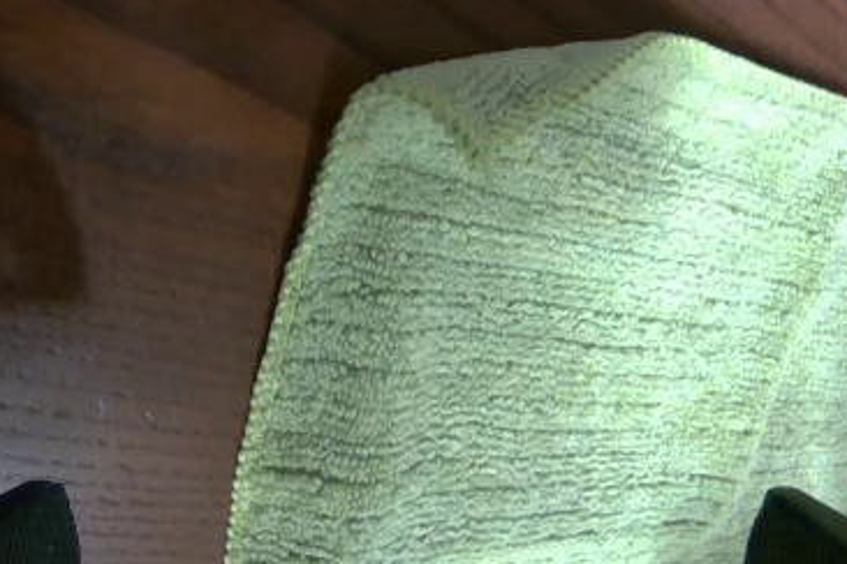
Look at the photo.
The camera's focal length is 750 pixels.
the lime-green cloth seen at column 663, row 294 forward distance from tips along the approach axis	0.08 m
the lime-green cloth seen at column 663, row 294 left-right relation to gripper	right
